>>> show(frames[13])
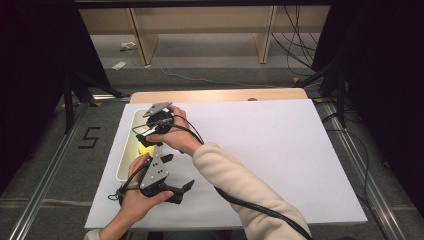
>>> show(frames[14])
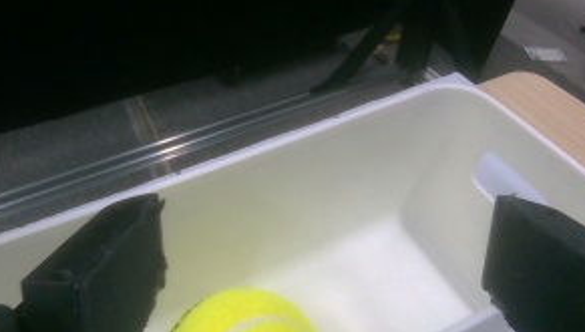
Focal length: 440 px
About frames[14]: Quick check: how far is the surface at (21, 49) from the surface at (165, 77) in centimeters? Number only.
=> 33.3
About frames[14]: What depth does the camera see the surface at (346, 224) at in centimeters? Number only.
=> 23.7
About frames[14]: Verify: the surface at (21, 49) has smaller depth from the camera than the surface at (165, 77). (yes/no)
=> yes
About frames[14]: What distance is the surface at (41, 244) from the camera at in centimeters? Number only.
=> 14.7
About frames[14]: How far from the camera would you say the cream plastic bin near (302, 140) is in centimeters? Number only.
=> 17.9
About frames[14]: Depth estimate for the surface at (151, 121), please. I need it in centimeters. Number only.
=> 128.2
